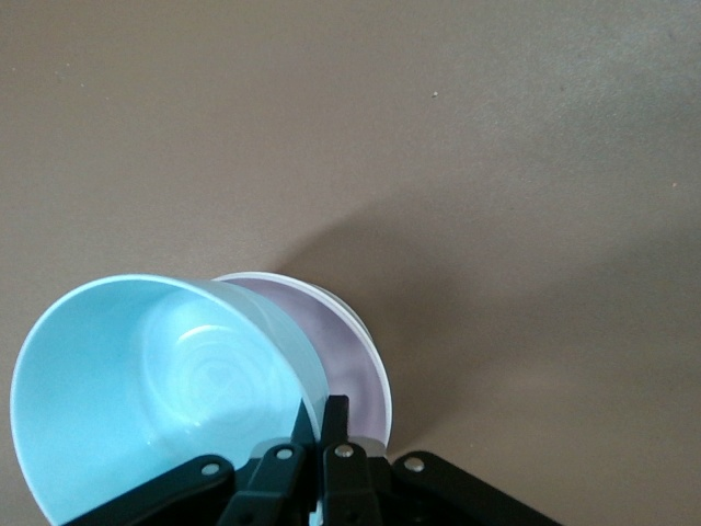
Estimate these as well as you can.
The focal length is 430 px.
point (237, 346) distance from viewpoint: 17.5 cm
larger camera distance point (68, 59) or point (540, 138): point (68, 59)
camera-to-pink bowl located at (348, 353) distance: 21.9 cm
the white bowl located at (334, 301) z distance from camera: 21.0 cm
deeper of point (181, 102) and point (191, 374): point (181, 102)
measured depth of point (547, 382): 20.9 cm
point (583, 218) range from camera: 19.7 cm
